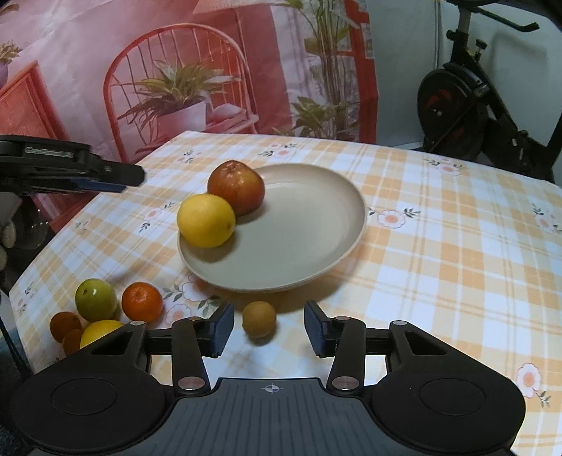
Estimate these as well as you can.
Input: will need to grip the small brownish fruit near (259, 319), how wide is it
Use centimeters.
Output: About 2.4 centimeters.
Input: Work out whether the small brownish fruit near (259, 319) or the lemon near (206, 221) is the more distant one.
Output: The lemon.
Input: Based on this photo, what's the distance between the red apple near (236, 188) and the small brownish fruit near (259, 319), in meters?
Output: About 0.146 meters.
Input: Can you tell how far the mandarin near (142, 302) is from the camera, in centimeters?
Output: About 20.8 centimeters.
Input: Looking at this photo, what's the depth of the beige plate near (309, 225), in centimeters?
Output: About 27.1 centimeters.
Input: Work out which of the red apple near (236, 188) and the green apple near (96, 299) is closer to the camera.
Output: The green apple.
